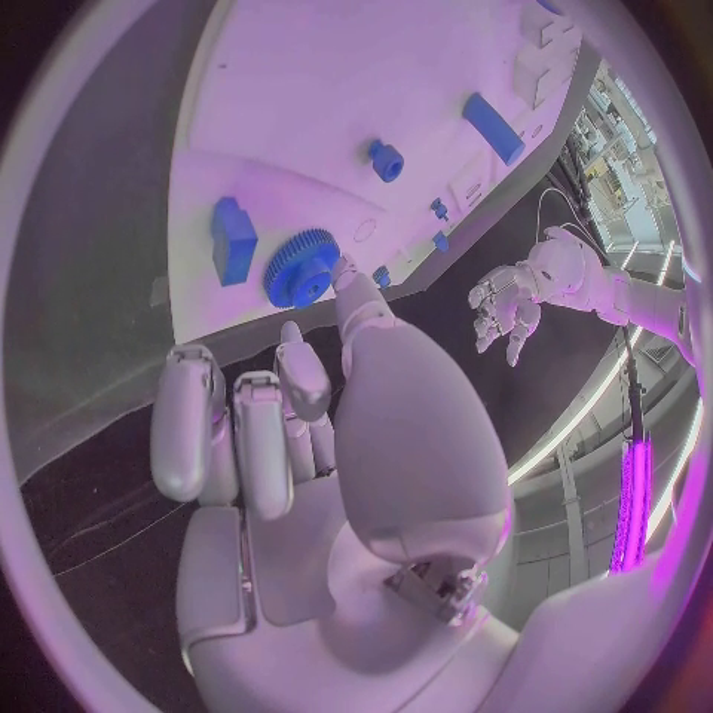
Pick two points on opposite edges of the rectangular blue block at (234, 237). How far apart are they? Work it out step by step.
Physical size: about 3.1 cm
Endpoints: (232, 197), (237, 283)
Size in the image = sqrt((237 - 232)^2 + (283 - 197)^2) = 86 px
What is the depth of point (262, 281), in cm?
12.9
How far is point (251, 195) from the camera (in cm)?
7.4
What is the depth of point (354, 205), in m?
0.12
